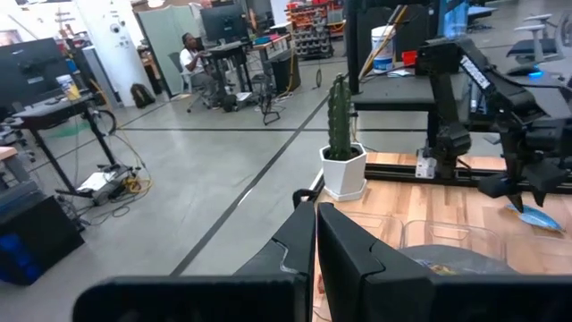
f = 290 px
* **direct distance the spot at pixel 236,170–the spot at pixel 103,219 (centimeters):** 130.8
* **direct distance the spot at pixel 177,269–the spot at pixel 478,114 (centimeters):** 192.2
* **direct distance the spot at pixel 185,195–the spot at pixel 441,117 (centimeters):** 245.7
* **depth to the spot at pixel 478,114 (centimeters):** 108.0
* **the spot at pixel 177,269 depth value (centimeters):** 193.9
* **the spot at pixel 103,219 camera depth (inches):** 104.8
